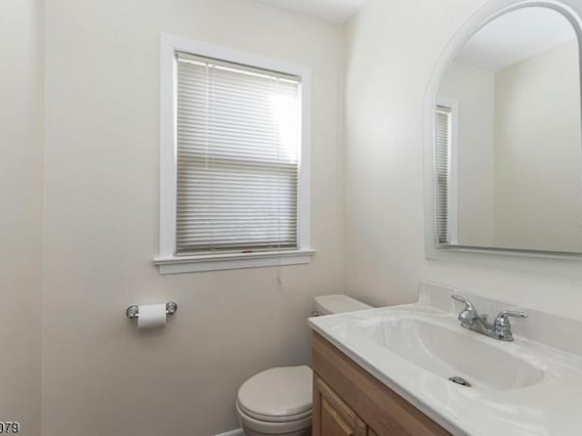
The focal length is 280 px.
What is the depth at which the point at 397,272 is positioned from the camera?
1491 millimetres

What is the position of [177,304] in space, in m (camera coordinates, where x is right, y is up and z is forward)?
(-0.62, -0.47, 1.53)

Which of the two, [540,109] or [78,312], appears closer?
[540,109]

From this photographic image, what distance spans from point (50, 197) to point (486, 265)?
6.29 ft

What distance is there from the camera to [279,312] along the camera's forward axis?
1.77 meters

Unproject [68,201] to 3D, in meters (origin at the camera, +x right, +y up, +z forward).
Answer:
(-1.07, 0.08, 1.34)

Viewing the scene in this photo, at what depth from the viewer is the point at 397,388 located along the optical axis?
0.69 meters

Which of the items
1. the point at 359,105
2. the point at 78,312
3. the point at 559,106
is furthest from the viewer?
the point at 359,105

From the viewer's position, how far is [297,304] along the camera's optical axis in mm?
1813

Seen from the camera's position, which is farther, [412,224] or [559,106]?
[412,224]

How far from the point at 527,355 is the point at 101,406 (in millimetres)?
1824

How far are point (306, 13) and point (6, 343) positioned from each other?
2.26 metres

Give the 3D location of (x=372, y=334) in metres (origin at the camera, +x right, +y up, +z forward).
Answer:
(0.31, -0.44, 1.06)

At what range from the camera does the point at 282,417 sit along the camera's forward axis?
1252 mm

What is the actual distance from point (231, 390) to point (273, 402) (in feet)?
1.47

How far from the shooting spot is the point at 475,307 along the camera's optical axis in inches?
41.9

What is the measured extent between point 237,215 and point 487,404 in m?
1.37

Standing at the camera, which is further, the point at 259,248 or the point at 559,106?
the point at 259,248

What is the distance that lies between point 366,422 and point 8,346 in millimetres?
1272

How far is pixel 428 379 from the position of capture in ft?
2.28

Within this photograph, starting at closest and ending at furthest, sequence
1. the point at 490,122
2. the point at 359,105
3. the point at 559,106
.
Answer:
the point at 559,106
the point at 490,122
the point at 359,105

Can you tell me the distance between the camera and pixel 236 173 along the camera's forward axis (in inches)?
65.9

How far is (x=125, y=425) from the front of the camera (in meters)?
1.44
